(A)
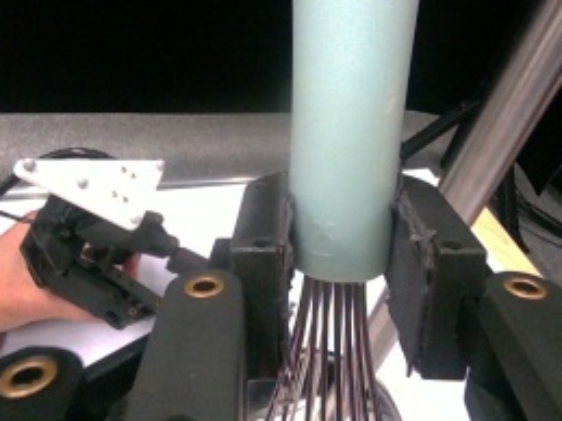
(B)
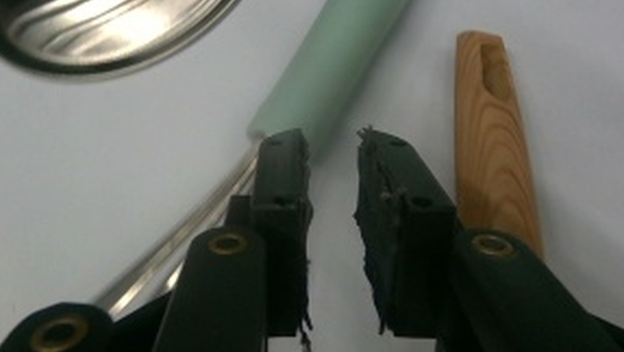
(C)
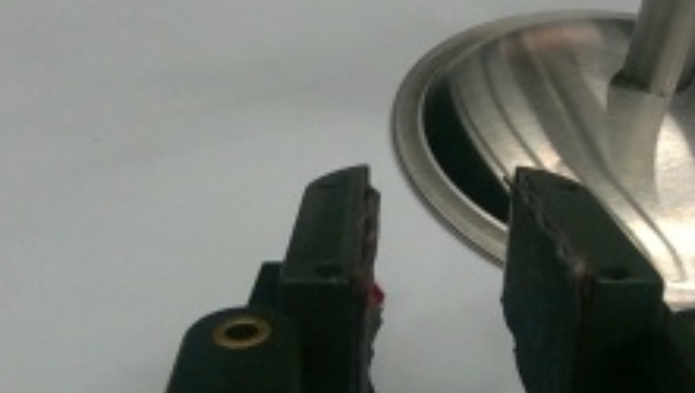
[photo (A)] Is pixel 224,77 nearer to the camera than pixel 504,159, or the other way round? Pixel 504,159, I think.
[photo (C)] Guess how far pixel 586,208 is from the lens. 3.6 in or so.
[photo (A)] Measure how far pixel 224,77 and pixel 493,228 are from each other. It comes to 38.4 in.
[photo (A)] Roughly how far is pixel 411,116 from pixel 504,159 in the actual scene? They're about 63.9 in apart.
